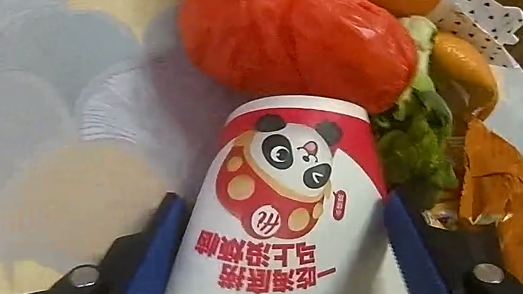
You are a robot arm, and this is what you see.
Query: In the real world, how wide is the panda located at (272,183)? No need to be exact. Tell me briefly.
Result: Best guess: 31 mm.
Query: What distance separates the panda located at (272,183) from the red plastic bag located at (272,28)? No need to be exact. Tell me briefly.
Result: Close to 48 mm.
